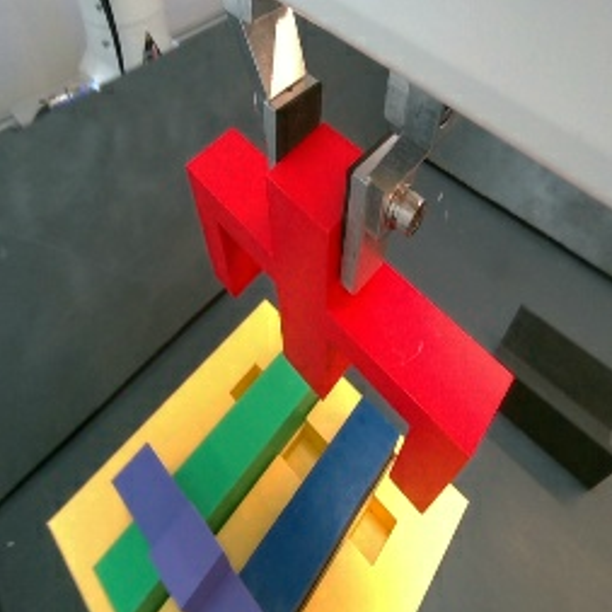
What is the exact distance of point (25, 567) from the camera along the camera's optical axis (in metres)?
0.314

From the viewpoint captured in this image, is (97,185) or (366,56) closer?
(97,185)

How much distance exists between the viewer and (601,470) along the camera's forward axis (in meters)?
0.340

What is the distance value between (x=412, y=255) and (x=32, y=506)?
0.464 metres

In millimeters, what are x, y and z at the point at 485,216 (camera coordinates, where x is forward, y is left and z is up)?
(545, -256, 96)

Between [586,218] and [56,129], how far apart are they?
625 millimetres

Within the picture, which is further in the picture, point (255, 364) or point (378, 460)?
point (255, 364)

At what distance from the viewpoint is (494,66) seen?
61 mm

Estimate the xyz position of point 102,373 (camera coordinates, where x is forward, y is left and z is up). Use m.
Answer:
(0.381, 0.208, -0.052)

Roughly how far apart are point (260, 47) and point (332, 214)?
0.149ft

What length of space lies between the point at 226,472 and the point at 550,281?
442mm

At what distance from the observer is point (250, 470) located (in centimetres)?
28.6

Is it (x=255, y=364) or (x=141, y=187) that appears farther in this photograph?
(x=141, y=187)

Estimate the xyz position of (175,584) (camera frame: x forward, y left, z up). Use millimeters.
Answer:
(197, 69, -111)

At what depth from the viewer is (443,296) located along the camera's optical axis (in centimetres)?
47.1

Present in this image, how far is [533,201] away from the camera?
52.7 cm

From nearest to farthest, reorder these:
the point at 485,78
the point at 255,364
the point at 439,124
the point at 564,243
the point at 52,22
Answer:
the point at 485,78, the point at 439,124, the point at 255,364, the point at 564,243, the point at 52,22

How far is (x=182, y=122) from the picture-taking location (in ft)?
1.411

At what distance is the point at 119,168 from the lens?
0.392 m

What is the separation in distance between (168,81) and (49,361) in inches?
10.05

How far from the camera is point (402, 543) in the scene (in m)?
0.281

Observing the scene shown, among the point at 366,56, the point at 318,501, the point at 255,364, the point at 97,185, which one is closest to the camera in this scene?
the point at 318,501

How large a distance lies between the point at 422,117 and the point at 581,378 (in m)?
0.397
